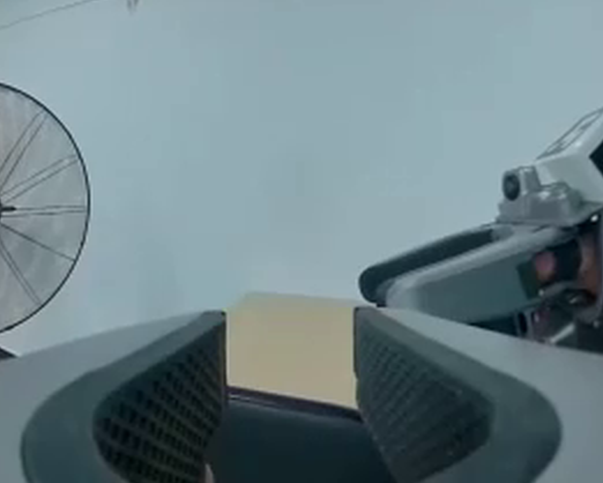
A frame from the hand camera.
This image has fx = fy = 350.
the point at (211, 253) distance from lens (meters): 1.486
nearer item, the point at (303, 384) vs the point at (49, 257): point at (303, 384)
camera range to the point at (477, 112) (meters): 1.200
